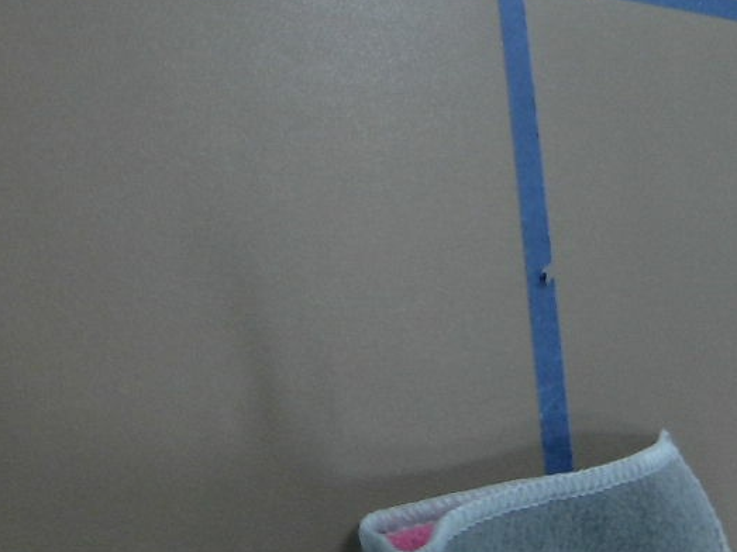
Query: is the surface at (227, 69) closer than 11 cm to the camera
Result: No
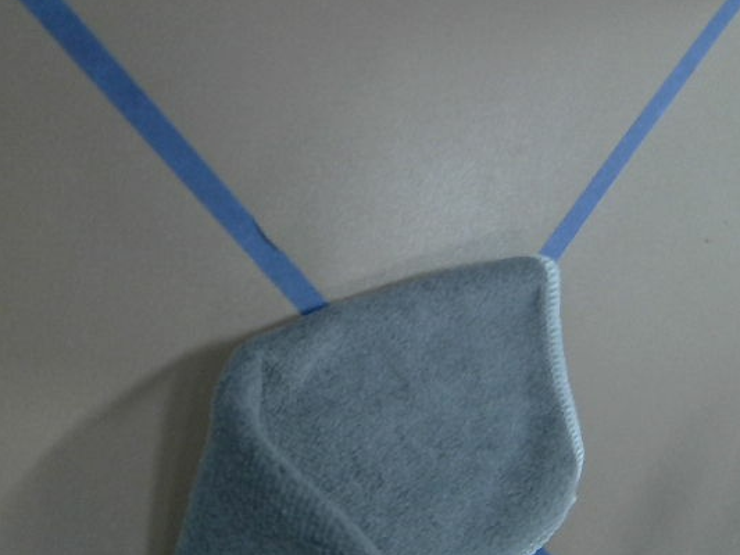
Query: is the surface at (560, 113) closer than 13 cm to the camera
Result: No
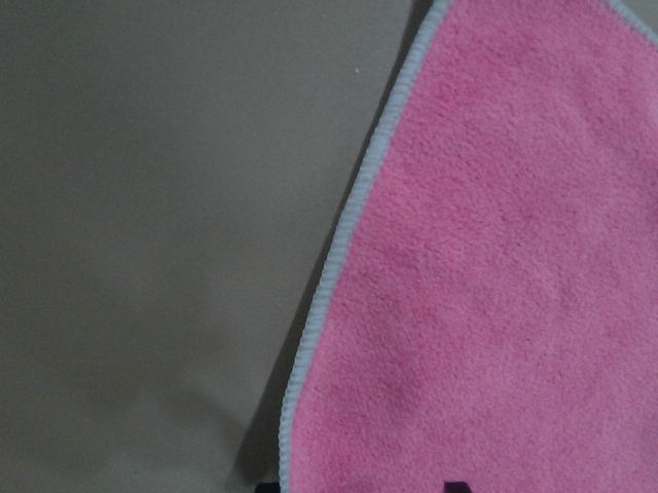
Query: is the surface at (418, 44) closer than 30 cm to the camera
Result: Yes
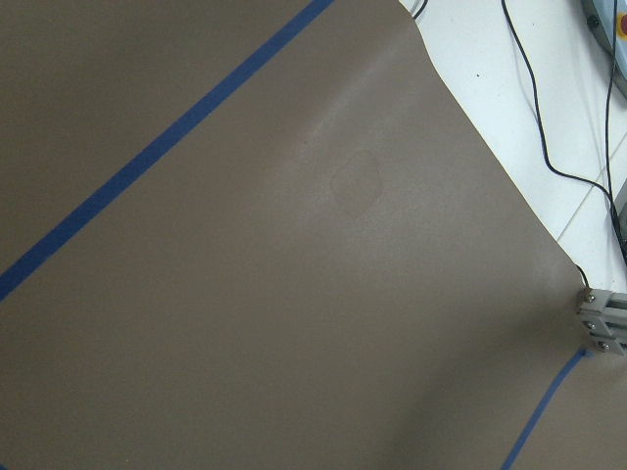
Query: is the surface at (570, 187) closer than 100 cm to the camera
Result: Yes
